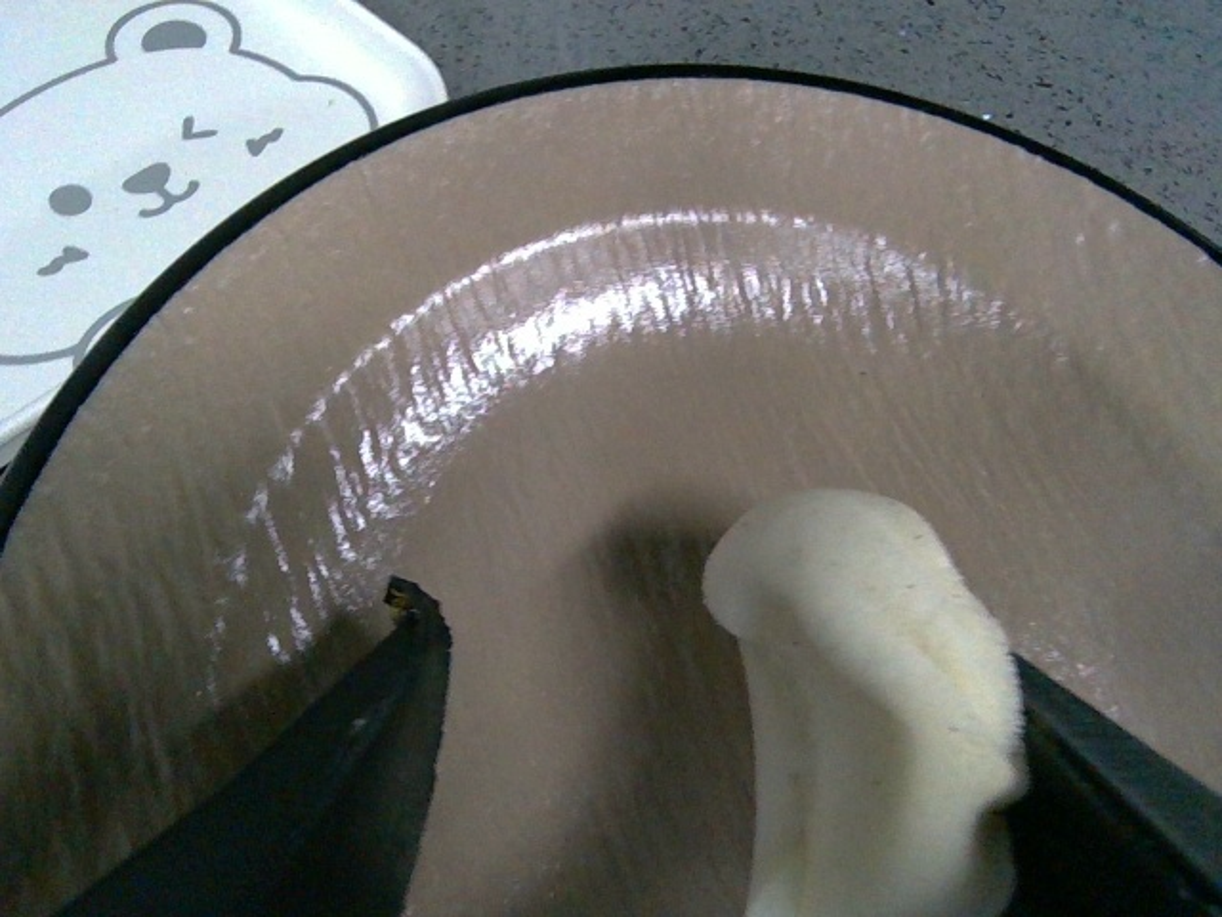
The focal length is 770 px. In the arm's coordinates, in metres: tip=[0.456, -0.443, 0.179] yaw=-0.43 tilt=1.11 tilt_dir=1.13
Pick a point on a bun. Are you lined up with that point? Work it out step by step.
Bun: at (869, 709)
Where the gripper would land, going straight down: (665, 668)
Error right in the picture: about 0.016 m
Error up in the picture: about -0.016 m
Picture right, in the arm's axes = (cos(yaw), sin(yaw)) = (cos(-0.43), sin(-0.43)) = (0.909, -0.417)
Picture up, in the arm's axes = (-sin(yaw), cos(yaw)) = (0.417, 0.909)
Move = error right * picture right + error up * picture up = 0.016 * (0.909, -0.417) + (-0.016) * (0.417, 0.909) = (0.008, -0.021) m
Goal = tip + move = (0.456, -0.443) + (0.008, -0.021) = (0.464, -0.464) m
Distance to move = sqrt(0.008^2 + (-0.021)^2) = 0.022 m
Lined up (within 0.02 m)? 0.022 >= 0.02, so no
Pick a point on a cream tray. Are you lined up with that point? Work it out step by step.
Cream tray: at (174, 172)
Where the gripper would land, going straight down: (665, 668)
Error right in the picture: about -0.118 m
Error up in the picture: about 0.124 m
Picture right, in the arm's axes = (cos(yaw), sin(yaw)) = (cos(-0.43), sin(-0.43)) = (0.909, -0.417)
Picture up, in the arm's axes = (-sin(yaw), cos(yaw)) = (0.417, 0.909)
Move = error right * picture right + error up * picture up = -0.118 * (0.909, -0.417) + 0.124 * (0.417, 0.909) = (-0.056, 0.162) m
Goal = tip + move = (0.456, -0.443) + (-0.056, 0.162) = (0.400, -0.281) m
Distance to move = sqrt((-0.056)^2 + 0.162^2) = 0.171 m
Lined up (within 0.02 m)? 0.171 >= 0.02, so no
